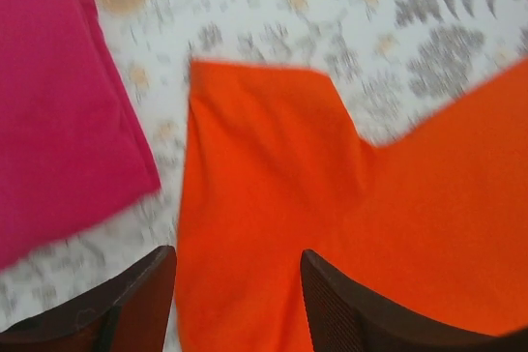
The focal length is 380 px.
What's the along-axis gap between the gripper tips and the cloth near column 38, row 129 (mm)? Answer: ~131mm
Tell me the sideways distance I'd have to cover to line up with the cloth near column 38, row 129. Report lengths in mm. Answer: 141mm left
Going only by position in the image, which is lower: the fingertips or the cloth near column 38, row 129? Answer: the fingertips
